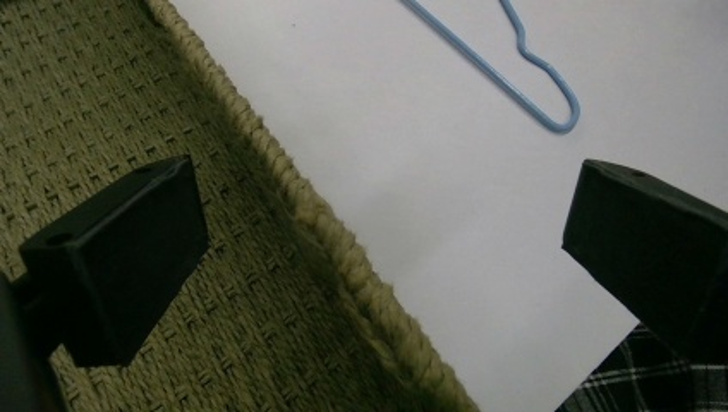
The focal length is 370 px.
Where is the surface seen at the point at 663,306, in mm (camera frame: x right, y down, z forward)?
(55, 18, 68)

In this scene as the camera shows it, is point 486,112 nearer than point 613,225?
No

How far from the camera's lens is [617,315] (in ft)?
0.632

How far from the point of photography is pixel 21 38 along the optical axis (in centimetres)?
24.8

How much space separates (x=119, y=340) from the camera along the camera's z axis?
0.198ft

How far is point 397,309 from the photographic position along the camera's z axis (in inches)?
2.59

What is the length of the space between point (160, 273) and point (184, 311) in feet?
0.408

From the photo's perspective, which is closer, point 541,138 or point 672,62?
point 541,138

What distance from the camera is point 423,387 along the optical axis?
0.202 feet

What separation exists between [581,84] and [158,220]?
28.0cm

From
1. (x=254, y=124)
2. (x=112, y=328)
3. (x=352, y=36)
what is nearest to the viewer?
(x=112, y=328)

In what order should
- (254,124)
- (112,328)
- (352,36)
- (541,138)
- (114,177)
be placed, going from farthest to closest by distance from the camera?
(352,36) > (541,138) > (114,177) > (254,124) > (112,328)

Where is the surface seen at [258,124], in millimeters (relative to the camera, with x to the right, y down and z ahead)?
(-24, -19, 85)

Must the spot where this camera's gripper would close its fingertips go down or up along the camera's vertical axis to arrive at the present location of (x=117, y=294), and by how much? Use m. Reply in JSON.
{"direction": "down", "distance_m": 0.019}

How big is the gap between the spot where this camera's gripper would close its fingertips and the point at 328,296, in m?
0.096

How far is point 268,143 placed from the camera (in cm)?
8.2

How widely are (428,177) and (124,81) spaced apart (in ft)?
0.665

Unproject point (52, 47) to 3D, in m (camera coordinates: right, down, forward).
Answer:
(-0.207, -0.106, 0.246)

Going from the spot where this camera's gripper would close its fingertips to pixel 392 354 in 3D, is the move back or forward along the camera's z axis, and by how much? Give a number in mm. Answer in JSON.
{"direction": "back", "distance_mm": 43}

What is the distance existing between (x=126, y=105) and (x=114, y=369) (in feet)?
0.505

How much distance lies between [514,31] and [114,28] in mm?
286

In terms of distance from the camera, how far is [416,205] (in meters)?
0.212

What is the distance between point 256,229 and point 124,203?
0.455 ft

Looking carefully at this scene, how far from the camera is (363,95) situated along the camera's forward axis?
0.244m

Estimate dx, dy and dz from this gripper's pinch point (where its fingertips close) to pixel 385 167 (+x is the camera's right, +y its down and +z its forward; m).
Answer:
(0.008, -0.018, 0.114)

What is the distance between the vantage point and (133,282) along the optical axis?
0.210 feet

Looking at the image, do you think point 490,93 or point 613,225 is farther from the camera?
point 490,93
